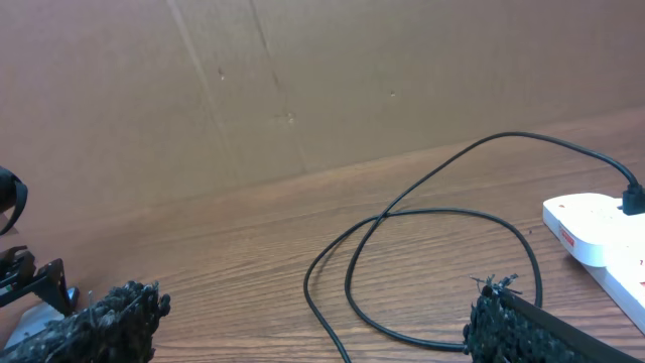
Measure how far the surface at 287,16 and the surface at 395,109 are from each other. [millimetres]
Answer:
243 millimeters
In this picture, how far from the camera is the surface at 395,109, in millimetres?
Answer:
584 millimeters
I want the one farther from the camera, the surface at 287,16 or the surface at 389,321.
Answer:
The surface at 287,16
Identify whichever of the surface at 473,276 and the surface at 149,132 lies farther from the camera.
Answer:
The surface at 149,132
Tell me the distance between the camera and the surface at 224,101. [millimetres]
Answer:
624 millimeters
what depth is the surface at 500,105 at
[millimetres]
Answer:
555 millimeters
